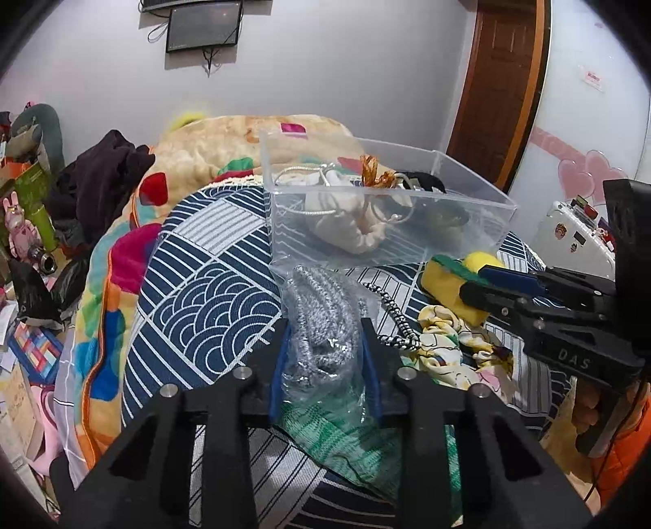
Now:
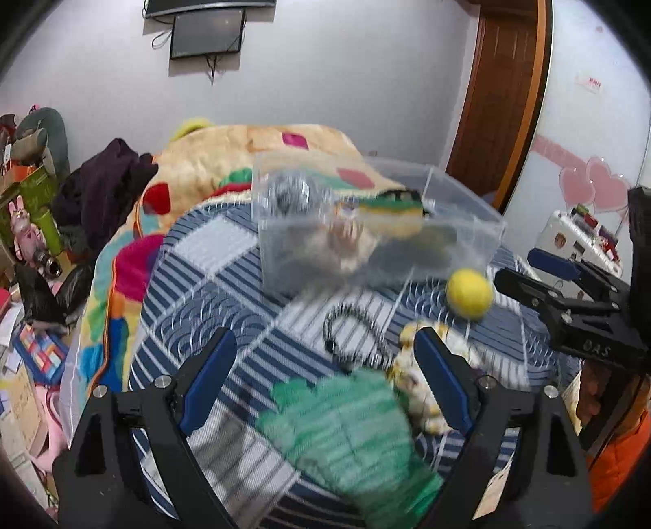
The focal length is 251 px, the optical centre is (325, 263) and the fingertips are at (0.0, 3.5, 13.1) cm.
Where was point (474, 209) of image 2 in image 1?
[483, 193]
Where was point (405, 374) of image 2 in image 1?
[432, 354]
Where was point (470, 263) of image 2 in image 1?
[482, 246]
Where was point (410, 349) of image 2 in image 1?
[432, 329]
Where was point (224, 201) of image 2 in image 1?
[226, 185]
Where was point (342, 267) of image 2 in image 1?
[358, 244]
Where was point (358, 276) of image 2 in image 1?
[373, 256]
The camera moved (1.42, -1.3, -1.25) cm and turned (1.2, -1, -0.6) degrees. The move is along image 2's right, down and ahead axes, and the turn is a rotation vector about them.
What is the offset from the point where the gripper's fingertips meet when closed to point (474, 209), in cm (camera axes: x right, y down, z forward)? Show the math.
Same point in image 1: (483, 193)
Lens distortion: too large to triangulate
Depth by eye ~ 25.8 cm
Right of the camera ~ 17.8 cm
Down from the camera ~ -6.4 cm
Offset = (right, down, depth) - fingertips = (17.8, -6.4, 25.8) - (0.0, 3.5, 13.1) = (17.8, -9.9, 12.7) cm
Is that point where the fingertips would close? no
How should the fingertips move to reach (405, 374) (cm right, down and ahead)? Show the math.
Same point in image 1: (432, 354)
Lens distortion: too large to triangulate
Depth by eye ~ 14.0 cm
Right of the camera ~ 5.0 cm
Down from the camera ~ 6.9 cm
Offset = (right, down, depth) - fingertips = (5.0, 6.9, 14.0) - (0.0, 3.5, 13.1) = (5.0, 3.4, 0.9) cm
Is that point where the fingertips would close? no
